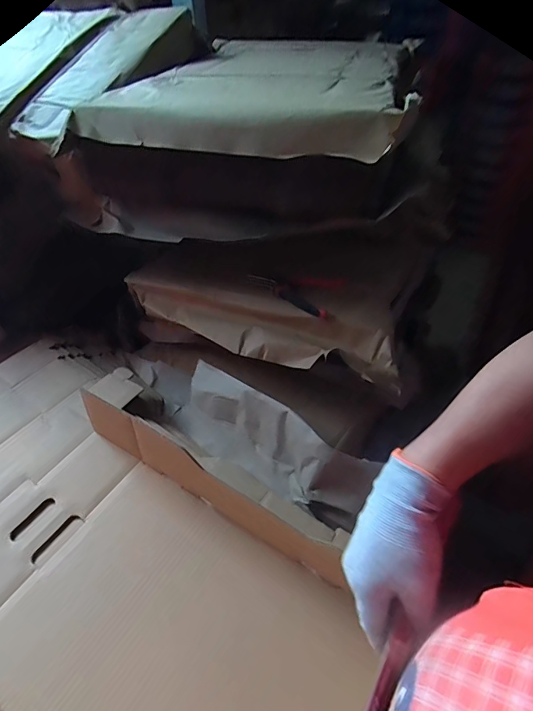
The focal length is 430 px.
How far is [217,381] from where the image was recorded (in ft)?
2.338

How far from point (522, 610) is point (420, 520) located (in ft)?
0.316

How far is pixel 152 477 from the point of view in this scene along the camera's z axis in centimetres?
59.0

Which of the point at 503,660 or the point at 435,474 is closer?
the point at 503,660

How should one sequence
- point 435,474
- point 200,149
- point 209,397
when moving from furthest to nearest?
point 209,397 > point 200,149 > point 435,474

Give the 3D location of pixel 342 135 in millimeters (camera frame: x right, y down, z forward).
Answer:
(101, -294, 571)

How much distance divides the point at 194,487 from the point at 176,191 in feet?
1.660

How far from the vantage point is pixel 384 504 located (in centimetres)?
32.8

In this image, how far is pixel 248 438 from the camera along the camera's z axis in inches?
26.94

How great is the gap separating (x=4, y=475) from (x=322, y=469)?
17.65 inches

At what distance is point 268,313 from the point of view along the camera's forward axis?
29.59 inches

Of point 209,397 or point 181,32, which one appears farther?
point 181,32

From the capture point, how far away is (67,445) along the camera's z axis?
637 millimetres

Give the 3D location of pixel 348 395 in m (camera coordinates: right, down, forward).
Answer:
(0.152, 0.074, 0.797)

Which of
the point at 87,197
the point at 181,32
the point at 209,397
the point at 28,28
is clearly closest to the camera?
the point at 209,397

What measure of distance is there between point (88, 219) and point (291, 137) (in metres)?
0.450

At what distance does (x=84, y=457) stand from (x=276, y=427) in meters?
0.283

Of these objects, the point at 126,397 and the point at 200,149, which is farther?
the point at 126,397

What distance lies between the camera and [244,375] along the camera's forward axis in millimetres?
825

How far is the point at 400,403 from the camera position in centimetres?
76.0

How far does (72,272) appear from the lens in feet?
3.297

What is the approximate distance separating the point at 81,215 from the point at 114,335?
0.243m

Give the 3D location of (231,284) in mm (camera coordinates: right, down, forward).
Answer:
(-64, -132, 797)
